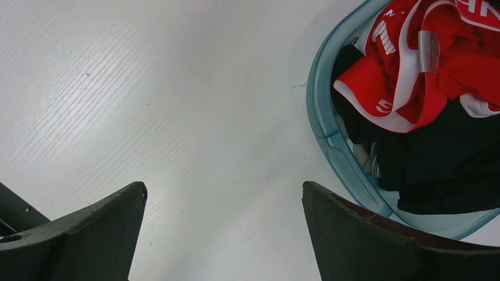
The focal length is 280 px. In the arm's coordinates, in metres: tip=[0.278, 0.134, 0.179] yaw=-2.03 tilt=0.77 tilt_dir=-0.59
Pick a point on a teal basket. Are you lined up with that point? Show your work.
Teal basket: at (453, 226)
Spot straight below the gripper: (205, 151)
Error right in the picture ≈ 0.245 m
Error up in the picture ≈ -0.072 m
Picture right, in the arm's axes = (cos(yaw), sin(yaw)) = (cos(-2.03), sin(-2.03)) = (-0.443, -0.896)
Picture up, in the arm's axes = (-sin(yaw), cos(yaw)) = (0.896, -0.443)
Move = error right × picture right + error up × picture up = 0.245 × (-0.443, -0.896) + (-0.072) × (0.896, -0.443) = (-0.173, -0.188) m
Target = tip + move = (0.278, 0.134) + (-0.173, -0.188) = (0.105, -0.054) m
Distance to move = √((-0.173)² + (-0.188)²) = 0.255 m
Lined up (within 0.02 m)? 0.255 ≥ 0.02, so no
